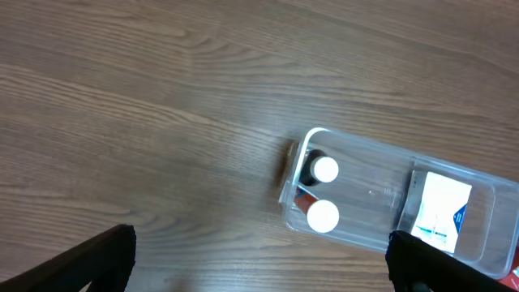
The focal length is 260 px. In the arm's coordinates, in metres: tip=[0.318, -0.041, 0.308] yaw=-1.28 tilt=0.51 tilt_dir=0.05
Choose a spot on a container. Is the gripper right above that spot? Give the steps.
Container: pixel (366, 191)
Going straight down, the gripper lands at: (232, 176)
Error right in the picture ~ 0.221 m
Error up in the picture ~ -0.023 m
Picture right, in the arm's axes = (cos(yaw), sin(yaw)) = (cos(-1.28), sin(-1.28)) = (0.287, -0.958)
Picture up, in the arm's axes = (-sin(yaw), cos(yaw)) = (0.958, 0.287)
Move = error right * picture right + error up * picture up = 0.221 * (0.287, -0.958) + (-0.023) * (0.958, 0.287) = (0.041, -0.218) m
Goal = tip + move = (0.318, -0.041) + (0.041, -0.218) = (0.359, -0.259) m
Distance to move = sqrt(0.041**2 + (-0.218)**2) = 0.222 m
Lined up (within 0.02 m)? 0.222 >= 0.02, so no
